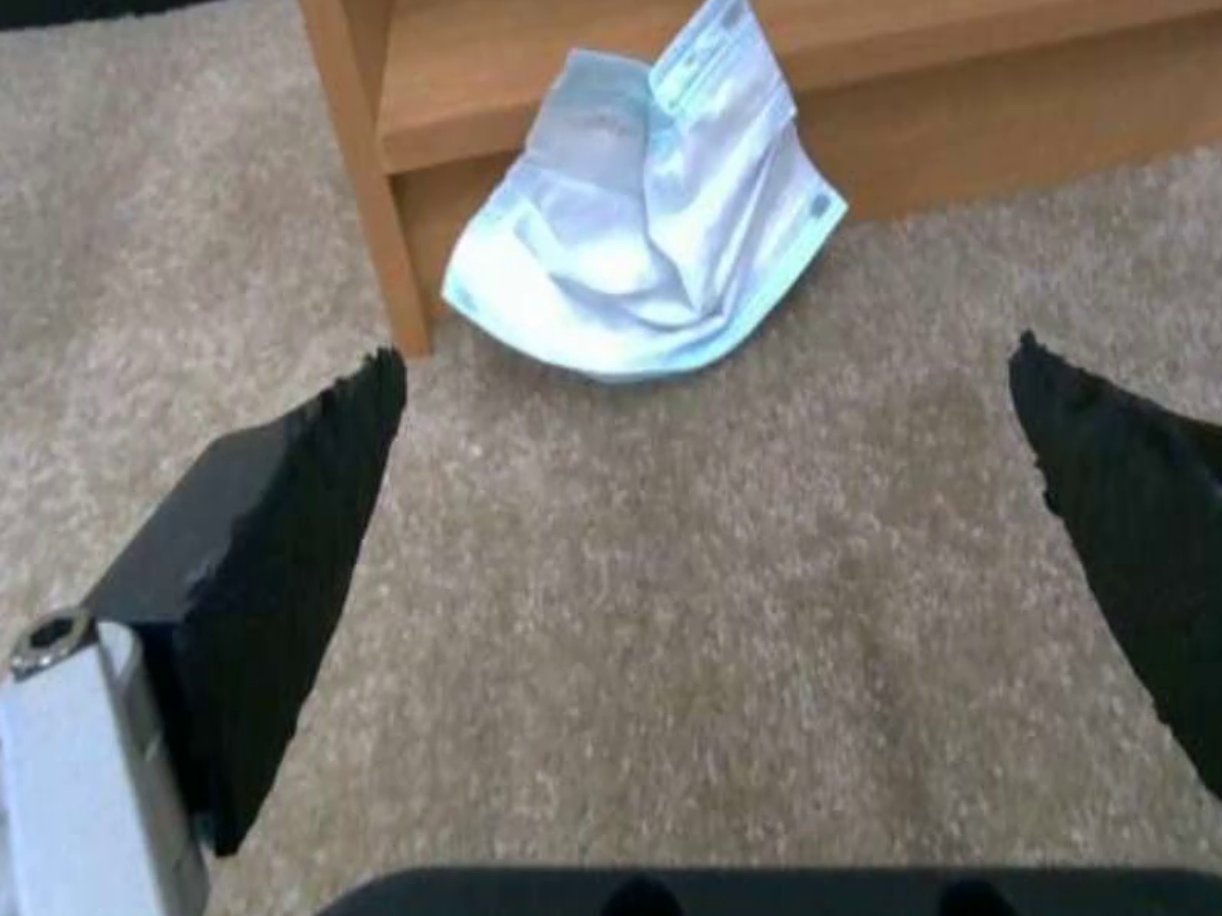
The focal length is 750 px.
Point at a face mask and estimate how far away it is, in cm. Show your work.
Location: (664, 205)
Edge pixels: (447, 302), (795, 133)
Size in pixels = sqrt((795 - 447)^2 + (302 - 133)^2) = 387 px
Physical size ≈ 13.4 cm
Depth = focal length * physical size / size in pixels = 750 * 13.4 / 387 = 26.0 cm
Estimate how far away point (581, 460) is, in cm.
26.3
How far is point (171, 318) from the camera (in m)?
0.320
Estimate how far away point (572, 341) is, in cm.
26.4
